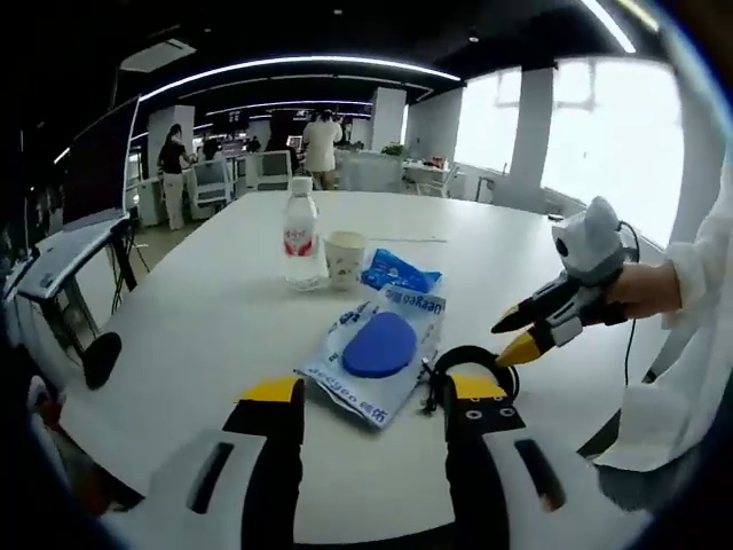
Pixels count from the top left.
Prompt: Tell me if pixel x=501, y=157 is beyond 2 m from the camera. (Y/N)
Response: Y

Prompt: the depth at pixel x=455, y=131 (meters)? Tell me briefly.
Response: Pixel x=455, y=131 sits about 3.97 m away.

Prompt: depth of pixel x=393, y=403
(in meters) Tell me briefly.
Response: Close to 0.21 m.

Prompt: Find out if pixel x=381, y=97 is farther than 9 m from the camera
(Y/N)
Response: N

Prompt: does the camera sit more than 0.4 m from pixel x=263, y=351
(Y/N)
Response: N

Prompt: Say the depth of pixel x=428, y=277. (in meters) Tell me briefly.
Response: 0.40 m or so.

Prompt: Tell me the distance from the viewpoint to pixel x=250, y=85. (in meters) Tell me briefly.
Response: Roughly 3.80 m.

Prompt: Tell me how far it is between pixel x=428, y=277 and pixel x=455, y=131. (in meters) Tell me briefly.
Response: About 4.76 m, straight-line.

